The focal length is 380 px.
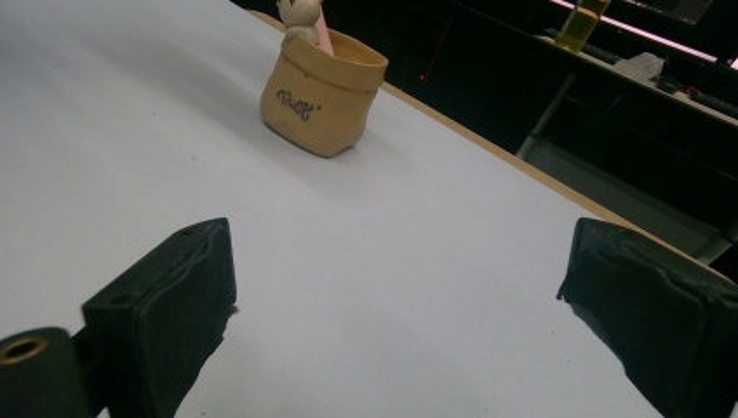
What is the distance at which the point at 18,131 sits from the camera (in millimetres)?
207

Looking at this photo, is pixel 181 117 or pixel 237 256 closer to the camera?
pixel 237 256

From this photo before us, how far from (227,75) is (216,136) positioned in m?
0.122

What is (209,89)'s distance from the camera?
324 mm

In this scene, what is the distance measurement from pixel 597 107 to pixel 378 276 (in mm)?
1591

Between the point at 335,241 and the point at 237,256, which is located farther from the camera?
the point at 335,241

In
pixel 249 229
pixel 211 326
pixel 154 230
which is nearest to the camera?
pixel 211 326

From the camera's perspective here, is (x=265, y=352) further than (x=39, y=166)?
No

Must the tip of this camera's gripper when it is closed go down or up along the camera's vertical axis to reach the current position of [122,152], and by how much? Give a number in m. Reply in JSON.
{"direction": "up", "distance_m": 0.042}

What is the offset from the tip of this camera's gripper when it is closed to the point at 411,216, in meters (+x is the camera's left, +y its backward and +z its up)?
(-0.023, -0.157, 0.004)

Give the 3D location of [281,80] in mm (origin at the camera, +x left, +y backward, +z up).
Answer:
(63, -278, 95)

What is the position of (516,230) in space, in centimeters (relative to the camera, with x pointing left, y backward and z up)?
(-12.0, -30.4, -1.6)

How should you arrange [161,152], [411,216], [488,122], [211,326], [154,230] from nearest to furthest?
1. [211,326]
2. [154,230]
3. [161,152]
4. [411,216]
5. [488,122]

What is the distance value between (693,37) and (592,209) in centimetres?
126.1

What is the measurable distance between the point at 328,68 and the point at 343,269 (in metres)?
0.138

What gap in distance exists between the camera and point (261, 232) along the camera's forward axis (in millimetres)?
207

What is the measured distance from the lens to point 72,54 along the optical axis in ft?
0.964

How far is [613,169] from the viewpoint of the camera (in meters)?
1.495

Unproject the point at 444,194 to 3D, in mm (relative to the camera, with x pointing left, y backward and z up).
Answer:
(-64, -314, 13)

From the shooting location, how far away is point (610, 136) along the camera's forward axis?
1.468 m

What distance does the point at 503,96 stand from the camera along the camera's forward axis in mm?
1620

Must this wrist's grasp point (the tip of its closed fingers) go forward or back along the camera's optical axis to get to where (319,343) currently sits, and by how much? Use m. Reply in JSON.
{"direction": "forward", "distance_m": 0.051}

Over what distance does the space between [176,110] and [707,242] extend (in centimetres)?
177.7

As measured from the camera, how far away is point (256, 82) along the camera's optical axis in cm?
37.0

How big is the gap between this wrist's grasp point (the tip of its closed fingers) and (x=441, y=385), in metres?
0.092

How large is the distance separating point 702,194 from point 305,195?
167.5 centimetres

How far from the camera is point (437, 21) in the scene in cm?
175.6
